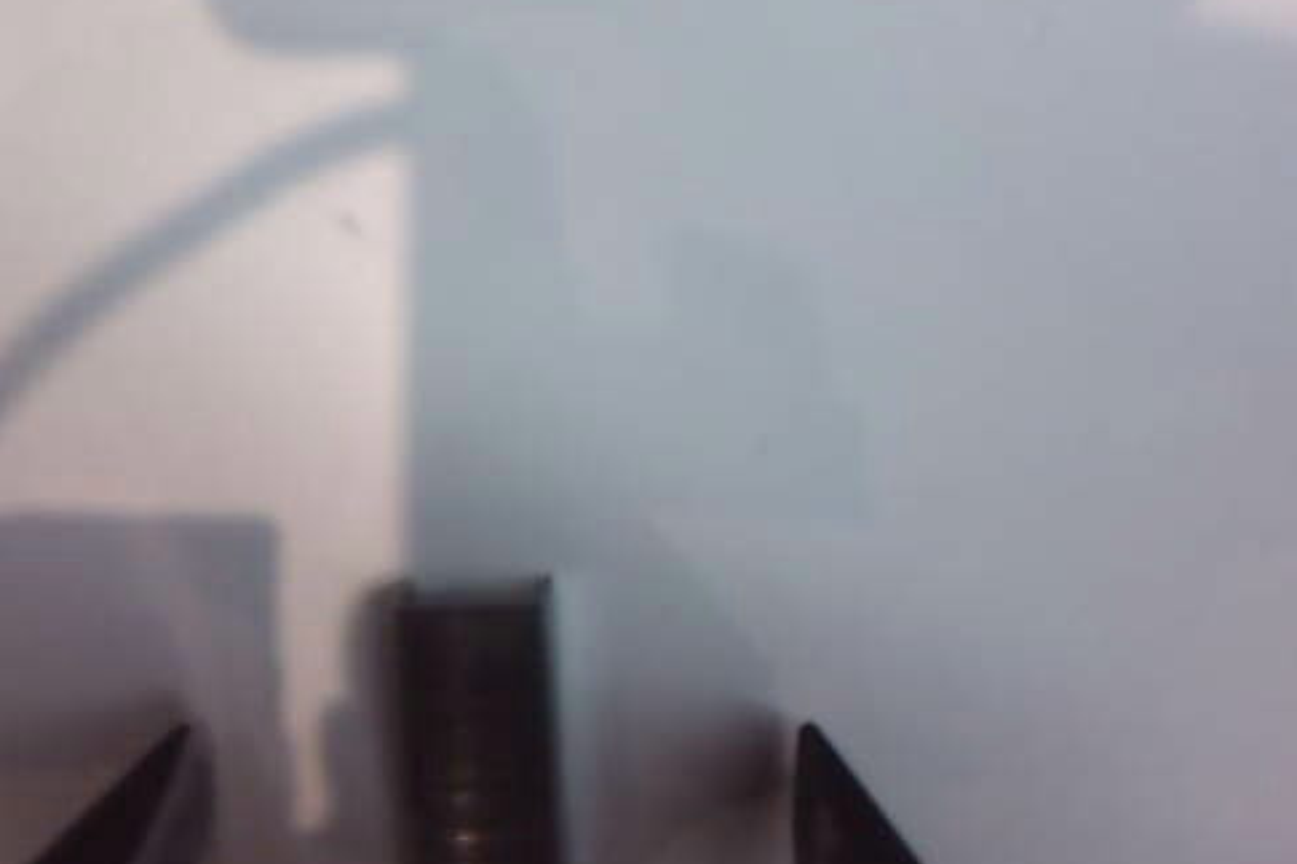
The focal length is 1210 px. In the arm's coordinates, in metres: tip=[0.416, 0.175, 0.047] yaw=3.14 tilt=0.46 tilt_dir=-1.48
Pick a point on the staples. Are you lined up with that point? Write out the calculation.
Staples: pixel (477, 750)
Spot straight below the gripper: (504, 732)
Gap right in the image: about -0.002 m
Gap up in the image: about -0.002 m
Image right, in the arm's axes = (cos(yaw), sin(yaw)) = (cos(3.14), sin(3.14)) = (-1.000, 0.002)
Image up, in the arm's axes = (-sin(yaw), cos(yaw)) = (-0.002, -1.000)
Move = gap right * image right + gap up * image up = -0.002 * (-1.000, 0.002) + (-0.002) * (-0.002, -1.000) = (0.002, 0.002) m
Target = tip + move = (0.416, 0.175) + (0.002, 0.002) = (0.418, 0.177) m
Distance to move = sqrt(0.002^2 + 0.002^2) = 0.003 m
Lined up (within 0.02 m)? 0.003 < 0.02, so yes
